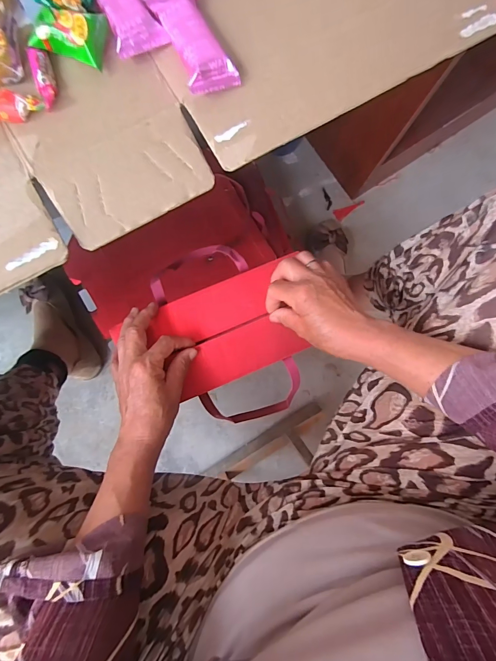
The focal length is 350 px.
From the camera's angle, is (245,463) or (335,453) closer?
(335,453)

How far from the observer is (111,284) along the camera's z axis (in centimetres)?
65.0

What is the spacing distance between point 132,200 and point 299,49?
0.670 feet

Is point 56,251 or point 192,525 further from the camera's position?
point 192,525

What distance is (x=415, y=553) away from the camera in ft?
0.730

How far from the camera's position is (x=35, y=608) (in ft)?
0.872

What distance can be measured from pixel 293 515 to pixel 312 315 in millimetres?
205

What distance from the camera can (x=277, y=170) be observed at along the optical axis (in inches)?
32.80

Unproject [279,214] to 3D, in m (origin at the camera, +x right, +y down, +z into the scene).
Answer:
(0.060, -0.221, 0.672)

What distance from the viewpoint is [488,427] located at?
0.276 m

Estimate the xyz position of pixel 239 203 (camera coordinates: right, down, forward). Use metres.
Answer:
(-0.016, -0.235, 0.649)

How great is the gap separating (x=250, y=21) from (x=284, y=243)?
1.211ft

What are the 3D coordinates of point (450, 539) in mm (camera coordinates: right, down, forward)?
(134, 138, 233)

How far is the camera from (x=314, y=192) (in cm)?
81.9

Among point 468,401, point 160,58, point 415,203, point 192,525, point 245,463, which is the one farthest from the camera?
point 415,203

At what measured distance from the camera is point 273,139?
31.5 centimetres

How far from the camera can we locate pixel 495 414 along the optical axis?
0.269 meters

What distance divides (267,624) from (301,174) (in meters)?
0.841

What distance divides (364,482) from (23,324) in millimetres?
815

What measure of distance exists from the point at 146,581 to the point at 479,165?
104.1cm

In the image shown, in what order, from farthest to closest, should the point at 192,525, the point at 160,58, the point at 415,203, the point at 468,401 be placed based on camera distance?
the point at 415,203 → the point at 192,525 → the point at 160,58 → the point at 468,401

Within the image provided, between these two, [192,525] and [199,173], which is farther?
[192,525]

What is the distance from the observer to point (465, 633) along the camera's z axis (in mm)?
170
